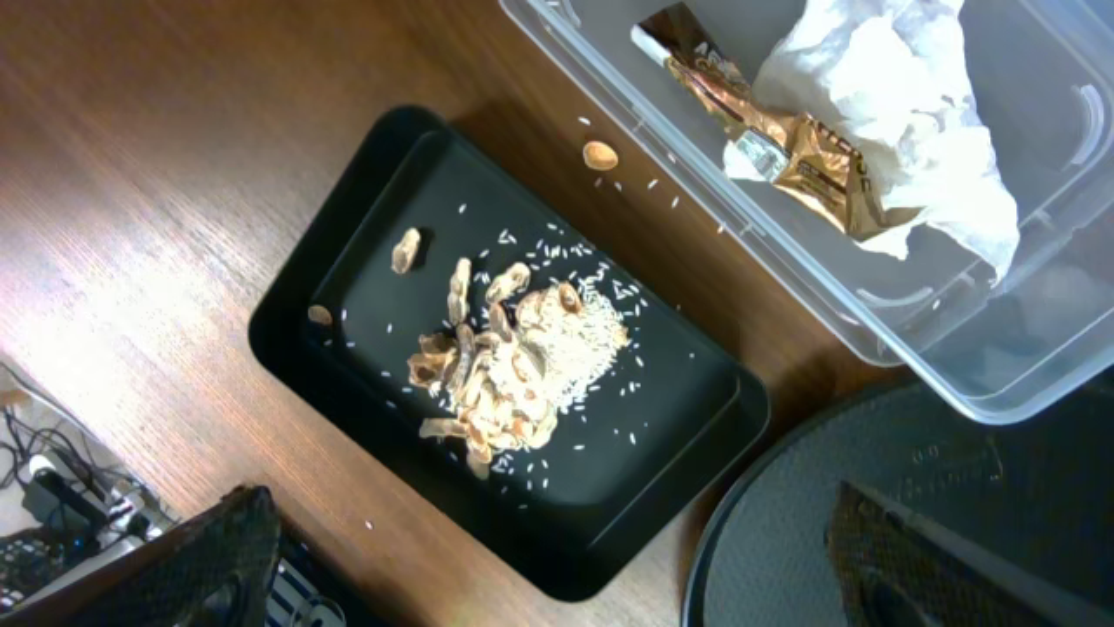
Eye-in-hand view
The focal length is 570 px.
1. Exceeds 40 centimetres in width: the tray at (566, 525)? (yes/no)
no
